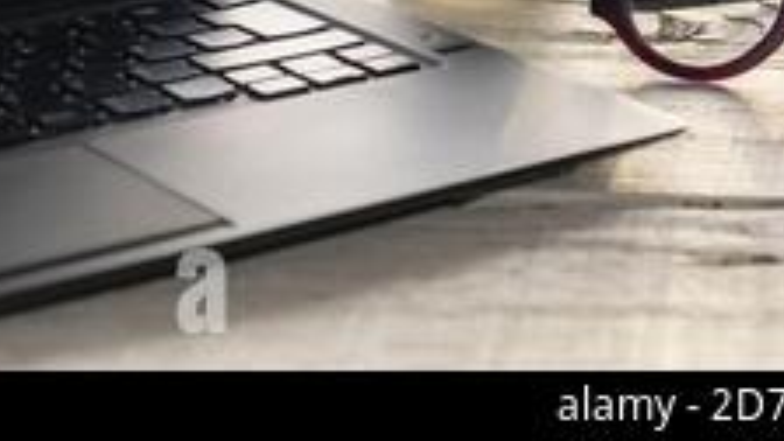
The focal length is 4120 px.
Input: Guess how far the laptop key at pixel (278, 50) is from the lens.
Output: 1084 millimeters
